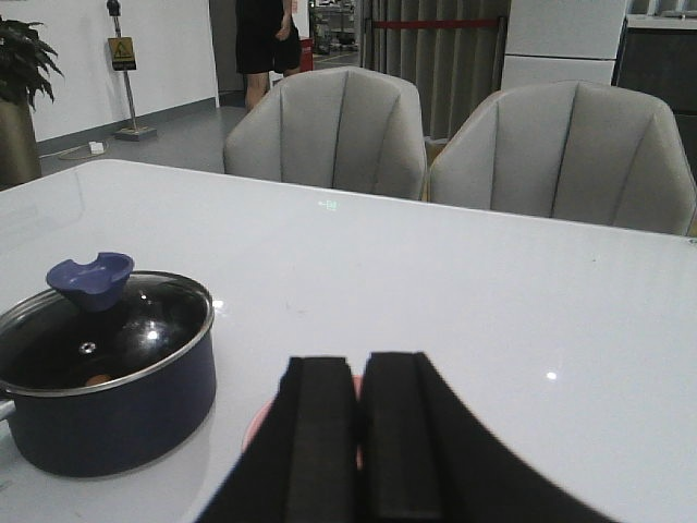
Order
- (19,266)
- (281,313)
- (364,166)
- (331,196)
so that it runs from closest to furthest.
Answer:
1. (281,313)
2. (19,266)
3. (331,196)
4. (364,166)

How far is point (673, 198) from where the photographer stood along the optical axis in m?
0.926

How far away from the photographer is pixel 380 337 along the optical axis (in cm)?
56.6

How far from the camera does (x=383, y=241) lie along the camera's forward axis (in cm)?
78.5

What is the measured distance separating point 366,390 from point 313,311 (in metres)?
0.507

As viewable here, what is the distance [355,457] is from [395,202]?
33.52 inches

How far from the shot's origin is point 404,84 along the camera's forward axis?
120.7cm

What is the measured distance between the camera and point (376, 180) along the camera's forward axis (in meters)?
1.211

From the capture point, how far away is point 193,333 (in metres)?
0.429

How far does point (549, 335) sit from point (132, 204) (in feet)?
2.289

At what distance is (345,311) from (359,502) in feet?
1.747

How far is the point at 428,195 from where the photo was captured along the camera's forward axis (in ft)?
3.645

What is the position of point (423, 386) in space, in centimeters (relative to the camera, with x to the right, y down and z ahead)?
(1.5, 2.6, 10.2)

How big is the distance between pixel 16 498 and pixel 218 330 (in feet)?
0.770

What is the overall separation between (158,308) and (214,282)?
0.213 meters

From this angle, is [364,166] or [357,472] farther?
[364,166]

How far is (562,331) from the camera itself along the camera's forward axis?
57.6 centimetres

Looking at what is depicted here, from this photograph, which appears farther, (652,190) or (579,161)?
(579,161)

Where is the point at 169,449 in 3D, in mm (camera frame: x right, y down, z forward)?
(-139, 158, 425)

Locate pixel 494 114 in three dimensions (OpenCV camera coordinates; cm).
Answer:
(30.9, -27.6, 111.2)

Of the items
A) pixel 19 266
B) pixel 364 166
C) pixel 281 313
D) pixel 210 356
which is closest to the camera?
pixel 210 356

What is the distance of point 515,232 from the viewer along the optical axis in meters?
0.809

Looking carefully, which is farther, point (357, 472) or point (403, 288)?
point (403, 288)
